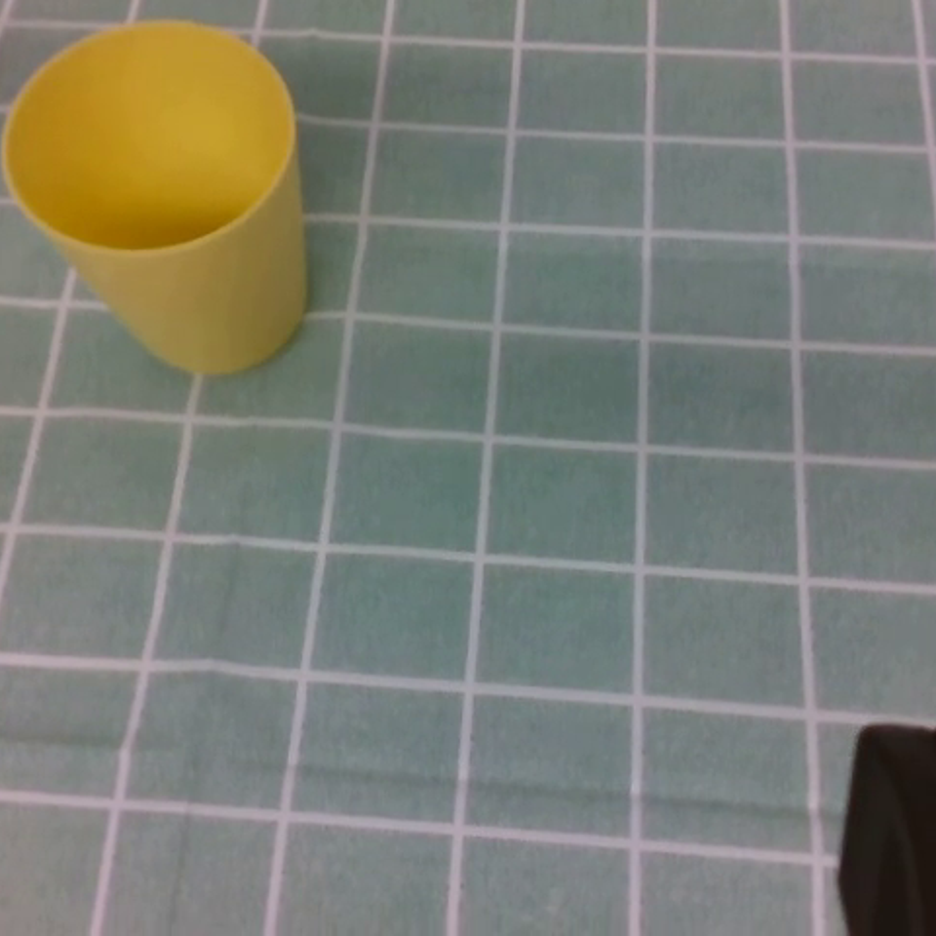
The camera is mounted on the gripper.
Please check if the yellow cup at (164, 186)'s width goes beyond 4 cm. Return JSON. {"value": true}
